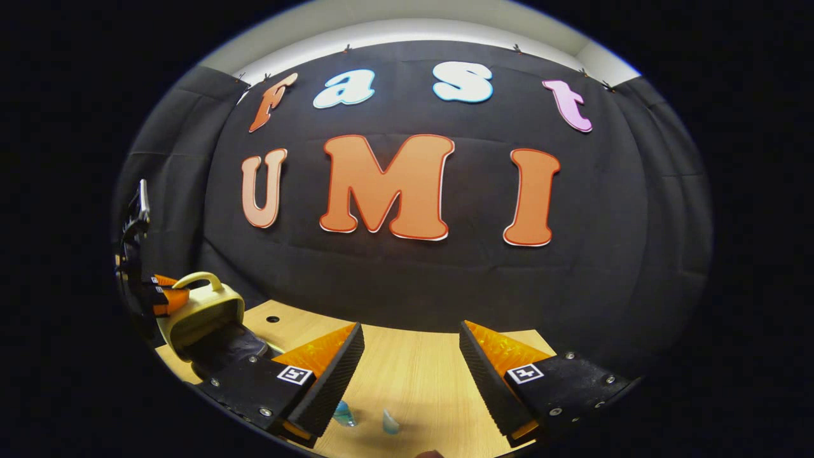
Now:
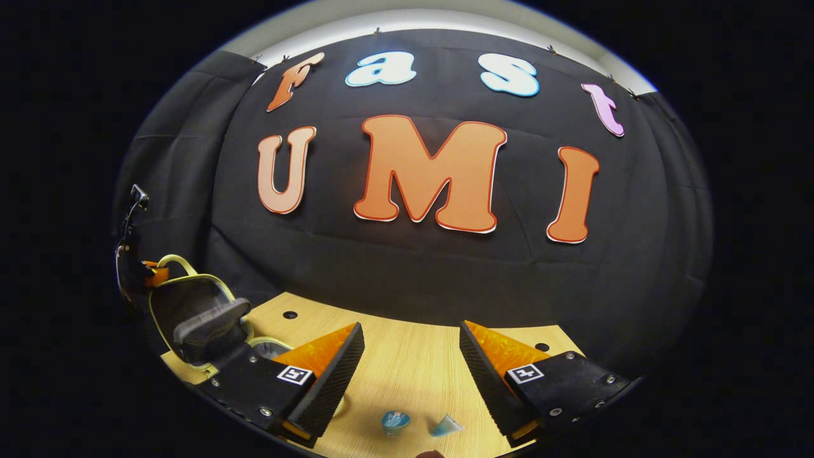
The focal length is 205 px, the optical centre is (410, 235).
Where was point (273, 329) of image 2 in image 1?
[258, 331]
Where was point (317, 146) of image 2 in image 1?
[289, 166]
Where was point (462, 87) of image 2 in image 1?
[414, 101]
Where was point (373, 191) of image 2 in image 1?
[335, 205]
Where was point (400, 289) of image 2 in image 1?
[366, 295]
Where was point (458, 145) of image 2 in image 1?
[407, 159]
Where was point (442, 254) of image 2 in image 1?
[400, 262]
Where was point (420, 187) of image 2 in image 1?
[374, 201]
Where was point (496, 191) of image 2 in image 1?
[446, 200]
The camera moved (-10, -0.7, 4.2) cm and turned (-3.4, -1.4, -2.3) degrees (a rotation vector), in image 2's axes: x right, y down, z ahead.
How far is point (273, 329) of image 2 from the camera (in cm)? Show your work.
Match in image 1: (258, 331)
Lens distortion: too large to triangulate
Depth ≈ 47.9 cm
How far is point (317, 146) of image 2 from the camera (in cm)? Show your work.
Match in image 1: (289, 166)
Lens distortion: too large to triangulate
Depth ≈ 50.9 cm
